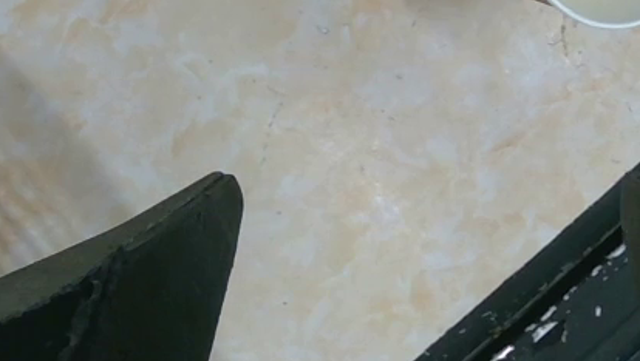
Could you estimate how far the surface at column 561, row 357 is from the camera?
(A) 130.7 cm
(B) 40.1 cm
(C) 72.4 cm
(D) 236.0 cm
B
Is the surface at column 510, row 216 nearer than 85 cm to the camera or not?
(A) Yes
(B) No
A
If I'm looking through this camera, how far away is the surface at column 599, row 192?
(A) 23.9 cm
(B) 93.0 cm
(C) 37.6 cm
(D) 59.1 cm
C
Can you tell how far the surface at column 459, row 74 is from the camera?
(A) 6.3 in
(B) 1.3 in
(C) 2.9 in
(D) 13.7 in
D
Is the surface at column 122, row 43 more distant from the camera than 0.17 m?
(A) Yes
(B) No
A
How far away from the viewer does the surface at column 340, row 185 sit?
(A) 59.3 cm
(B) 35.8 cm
B
